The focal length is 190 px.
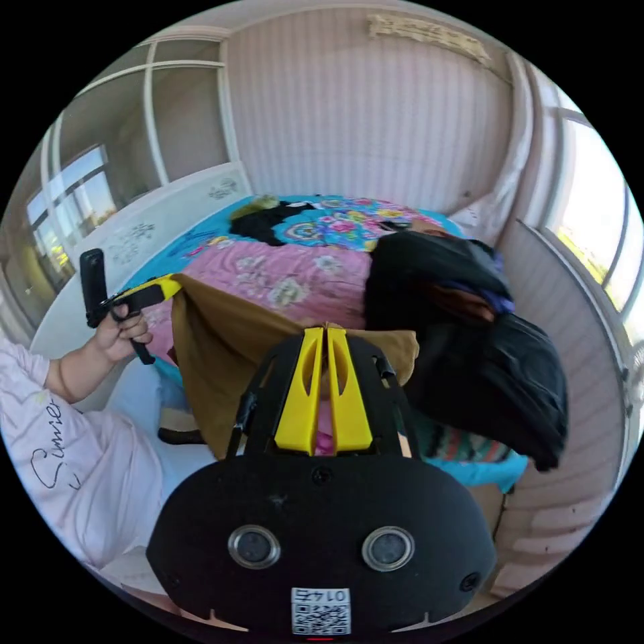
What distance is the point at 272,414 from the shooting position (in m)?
0.067

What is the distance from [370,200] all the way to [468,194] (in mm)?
947

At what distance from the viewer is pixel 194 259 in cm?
97.6

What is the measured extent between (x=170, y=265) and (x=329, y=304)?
3.652 feet

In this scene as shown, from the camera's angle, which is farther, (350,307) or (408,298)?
(350,307)

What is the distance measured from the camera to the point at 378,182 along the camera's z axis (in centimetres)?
139.8

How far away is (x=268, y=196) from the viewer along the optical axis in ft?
4.286

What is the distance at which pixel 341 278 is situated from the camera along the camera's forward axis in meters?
0.763

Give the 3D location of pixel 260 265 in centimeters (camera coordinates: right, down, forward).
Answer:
(-29.7, -29.7, 84.7)

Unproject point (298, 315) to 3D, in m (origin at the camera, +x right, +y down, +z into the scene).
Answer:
(-0.084, -0.043, 0.644)

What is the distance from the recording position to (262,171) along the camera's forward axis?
1538 mm

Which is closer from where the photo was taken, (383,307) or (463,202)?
(383,307)

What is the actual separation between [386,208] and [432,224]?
1.343 ft

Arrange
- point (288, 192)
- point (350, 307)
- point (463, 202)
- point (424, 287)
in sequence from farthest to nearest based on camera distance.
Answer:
point (288, 192)
point (463, 202)
point (350, 307)
point (424, 287)

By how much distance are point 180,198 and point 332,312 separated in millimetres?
1604

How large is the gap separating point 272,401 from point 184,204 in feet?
6.072

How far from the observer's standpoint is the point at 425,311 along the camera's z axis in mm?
387

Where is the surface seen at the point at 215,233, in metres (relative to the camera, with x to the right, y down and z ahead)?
(-0.799, -0.704, 1.177)

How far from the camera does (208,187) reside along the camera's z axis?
125.5 cm

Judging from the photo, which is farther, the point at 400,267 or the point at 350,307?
the point at 350,307

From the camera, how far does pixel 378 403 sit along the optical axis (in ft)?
0.231

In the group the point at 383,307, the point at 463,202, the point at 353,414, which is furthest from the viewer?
the point at 463,202
